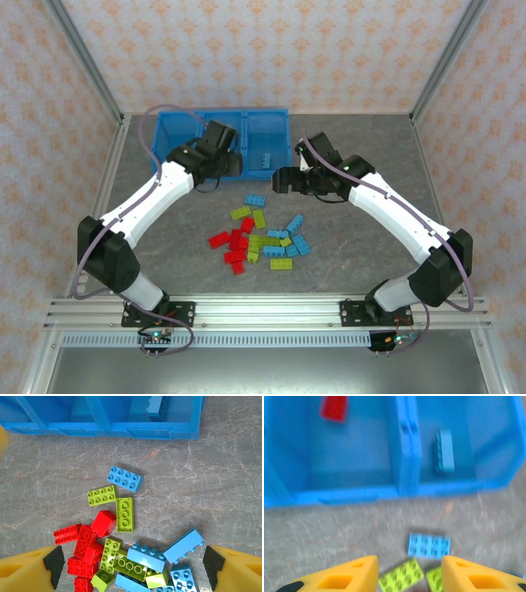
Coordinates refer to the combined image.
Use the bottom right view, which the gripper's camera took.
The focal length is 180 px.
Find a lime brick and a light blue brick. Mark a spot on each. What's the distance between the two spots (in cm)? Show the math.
Lime brick: pixel (400, 576), depth ≈ 26.5 cm
Light blue brick: pixel (444, 451), depth ≈ 28.4 cm
Offset across the image ≈ 20.2 cm
Depth offset = 28.4 - 26.5 = 1.9 cm
Total distance = √(offset across the image² + depth offset²) = √(20.2² + 1.9²) = 20.3 cm
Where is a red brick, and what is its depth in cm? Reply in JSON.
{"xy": [333, 405], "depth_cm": 27.9}
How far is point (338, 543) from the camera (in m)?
0.27
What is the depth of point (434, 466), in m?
0.31
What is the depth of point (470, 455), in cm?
32.7
